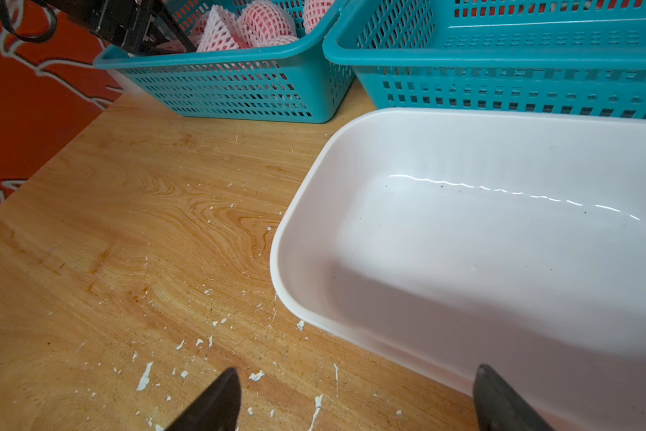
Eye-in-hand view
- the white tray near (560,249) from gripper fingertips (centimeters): 17.8
